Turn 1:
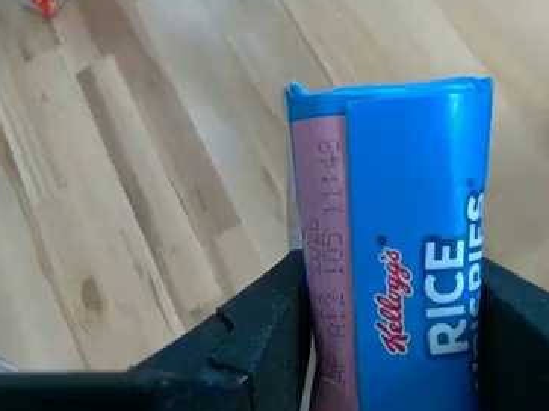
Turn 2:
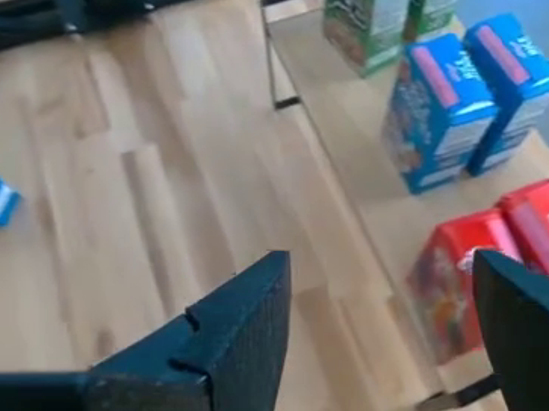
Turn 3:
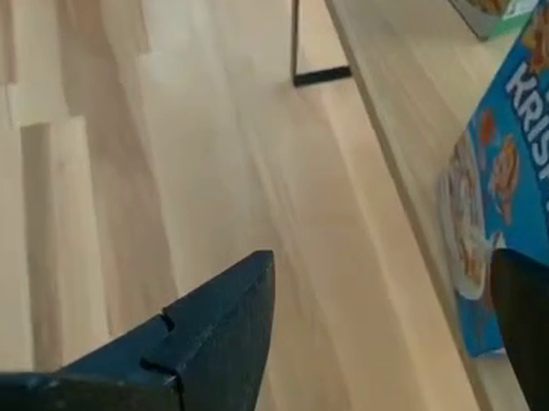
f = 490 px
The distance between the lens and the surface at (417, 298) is 32.7 centimetres.
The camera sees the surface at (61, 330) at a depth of 32.6 centimetres.
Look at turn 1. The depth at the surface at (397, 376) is 7.9 centimetres.
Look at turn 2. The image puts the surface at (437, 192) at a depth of 42.5 centimetres.
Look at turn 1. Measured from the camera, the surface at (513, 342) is 7.1 centimetres away.
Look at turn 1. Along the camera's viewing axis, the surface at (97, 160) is 51.1 centimetres out.
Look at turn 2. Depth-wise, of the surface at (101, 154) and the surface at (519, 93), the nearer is the surface at (519, 93).
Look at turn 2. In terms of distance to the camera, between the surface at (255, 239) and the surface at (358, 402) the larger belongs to the surface at (255, 239).
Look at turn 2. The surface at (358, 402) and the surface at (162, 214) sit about 30.6 centimetres from each other.
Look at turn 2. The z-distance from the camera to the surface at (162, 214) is 60.1 centimetres.
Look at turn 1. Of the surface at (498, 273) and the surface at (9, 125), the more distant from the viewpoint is the surface at (9, 125).
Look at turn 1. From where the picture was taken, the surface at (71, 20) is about 55.7 centimetres away.
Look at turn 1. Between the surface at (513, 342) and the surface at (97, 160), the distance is 49.2 centimetres.
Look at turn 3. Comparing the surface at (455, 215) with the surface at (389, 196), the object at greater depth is the surface at (389, 196).
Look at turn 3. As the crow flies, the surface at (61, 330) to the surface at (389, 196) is 23.3 centimetres.
